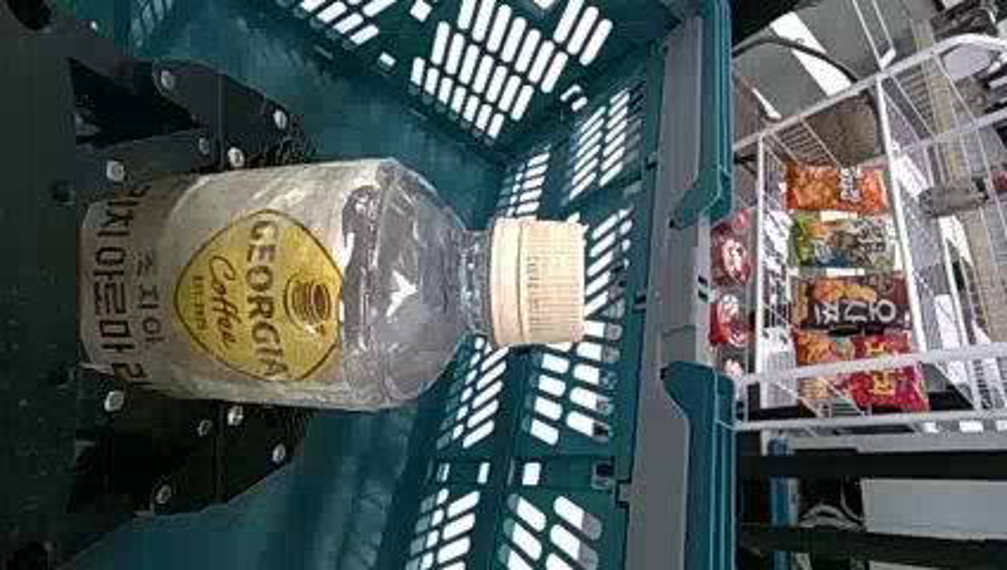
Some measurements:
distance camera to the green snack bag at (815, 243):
124.0 cm
